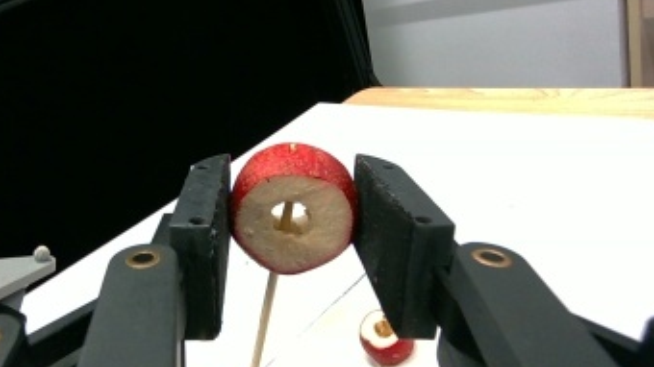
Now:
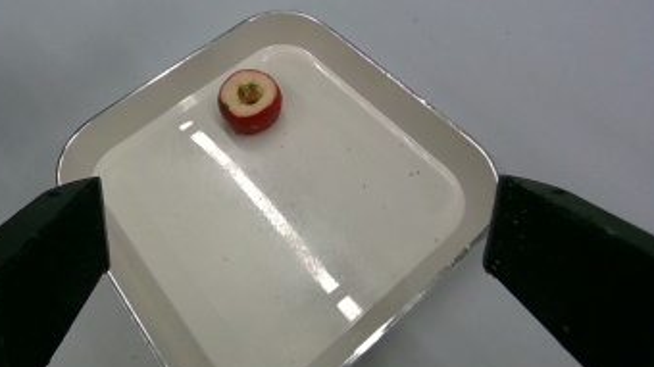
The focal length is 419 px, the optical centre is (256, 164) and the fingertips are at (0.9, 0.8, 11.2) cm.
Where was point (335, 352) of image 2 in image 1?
out of view
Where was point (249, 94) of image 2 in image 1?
[383, 330]
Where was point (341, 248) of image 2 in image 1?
out of view
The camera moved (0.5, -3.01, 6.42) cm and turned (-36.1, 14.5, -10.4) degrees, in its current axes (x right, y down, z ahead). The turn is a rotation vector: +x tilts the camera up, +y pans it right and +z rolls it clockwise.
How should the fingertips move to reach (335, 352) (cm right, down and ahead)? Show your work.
In image 1: out of view, so can't triangulate
Depth by eye ≈ 14.9 cm
Right of the camera = (x − centre x) × depth / focal length = (335 − 256) × 14.9 / 419 = 2.8 cm
Down from the camera = (y − centre y) × depth / focal length = (352 − 164) × 14.9 / 419 = 6.7 cm
Offset = (right, down, depth) − fingertips = (2.8, 6.7, 14.9) − (0.9, 0.8, 11.2) = (1.9, 5.9, 3.7) cm
Between the fingers? no
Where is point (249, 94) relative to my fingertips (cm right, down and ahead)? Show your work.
In image 1: (383, 330)
Lens distortion: small
Corrected for the turn = (383, 330) rotated by (36.1, -14.5, 10.4) degrees = (262, 64)
Disparity in y = 64 − 94 = -30 px
Pixels from centre = 64 − 164 = -100 px
Depth = (focal length × move down − pixels from centre × move ahead) / disparity = (419 × (-3.01) − (-100) × 6.42) / (-30) = (-1261.19 − (-642)) / (-30) = -619.19 / (-30) = 20.6 cm
Right of the camera = (x − centre x) × depth / focal length = (249 − 256) × 20.6 / 419 = -0.3 cm
Down from the camera = (y − centre y) × depth / focal length = (94 − 164) × 20.6 / 419 = -3.4 cm
Offset = (right, down, depth) − fingertips = (-0.3, -3.4, 20.6) − (0.9, 0.8, 11.2) = (-1.2, -4.2, 9.4) cm
Between the fingers? no
